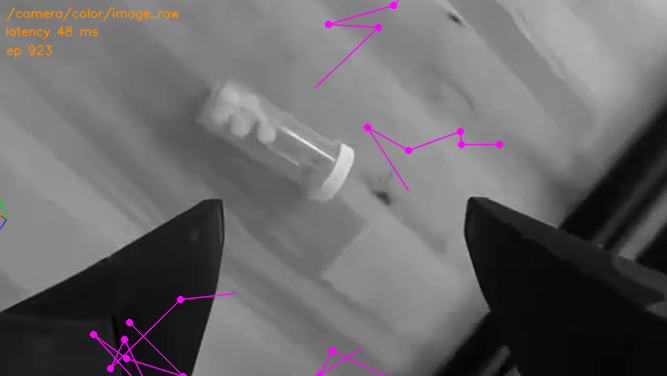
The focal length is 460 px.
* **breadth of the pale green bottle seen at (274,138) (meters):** 0.02
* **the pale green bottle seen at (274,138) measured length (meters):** 0.06
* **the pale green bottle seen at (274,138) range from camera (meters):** 0.18
